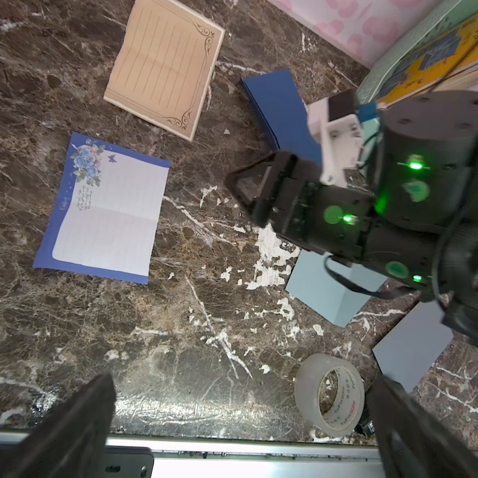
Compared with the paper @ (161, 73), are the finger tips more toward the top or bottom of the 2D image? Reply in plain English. The finger tips are nearer the bottom of the 2D image than the paper @ (161, 73).
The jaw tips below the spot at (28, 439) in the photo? No.
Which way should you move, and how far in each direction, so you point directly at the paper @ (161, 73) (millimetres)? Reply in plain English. Move 120 mm to the left and 113 mm up.
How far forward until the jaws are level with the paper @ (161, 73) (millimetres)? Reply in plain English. Still 401 mm.
